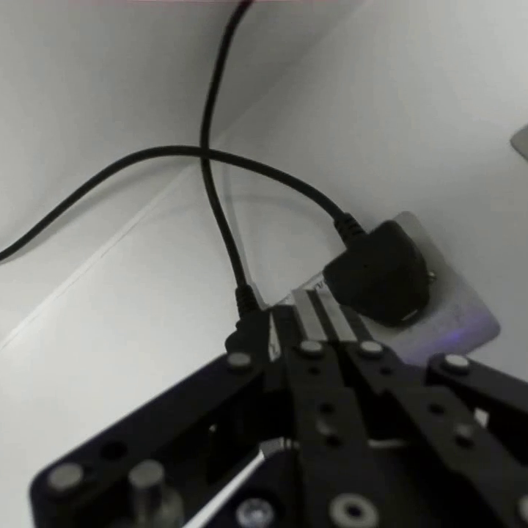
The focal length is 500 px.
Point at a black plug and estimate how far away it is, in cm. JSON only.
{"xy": [375, 276], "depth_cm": 26.1}
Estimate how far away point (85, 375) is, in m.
0.439
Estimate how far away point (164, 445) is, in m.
0.093
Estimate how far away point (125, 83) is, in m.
0.359
